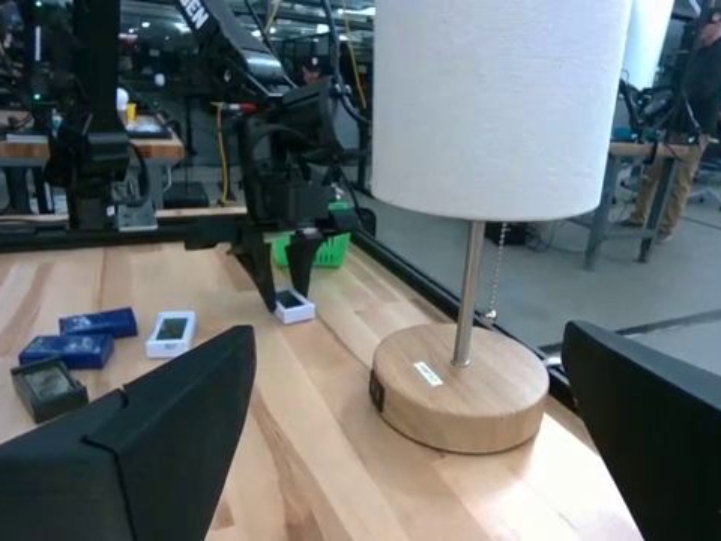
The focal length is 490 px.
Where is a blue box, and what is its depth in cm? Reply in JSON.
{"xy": [83, 350], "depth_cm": 40.1}
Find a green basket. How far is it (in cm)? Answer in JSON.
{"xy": [334, 257], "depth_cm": 65.4}
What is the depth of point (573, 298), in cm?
281.5
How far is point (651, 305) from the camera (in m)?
2.795
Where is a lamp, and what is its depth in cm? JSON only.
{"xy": [496, 75], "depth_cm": 25.3}
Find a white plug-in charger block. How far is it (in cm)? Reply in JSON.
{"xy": [170, 343], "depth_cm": 42.6}
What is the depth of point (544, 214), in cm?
27.7
